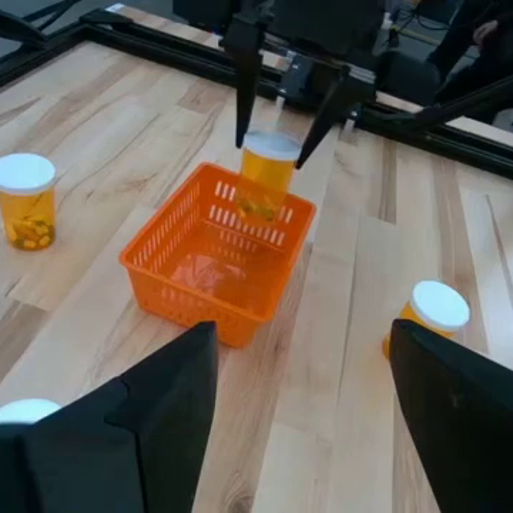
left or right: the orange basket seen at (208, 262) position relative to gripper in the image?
Left.
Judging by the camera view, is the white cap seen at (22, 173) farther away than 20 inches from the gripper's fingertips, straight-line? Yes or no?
No.
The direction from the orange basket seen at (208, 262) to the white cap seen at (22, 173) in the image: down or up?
Up.
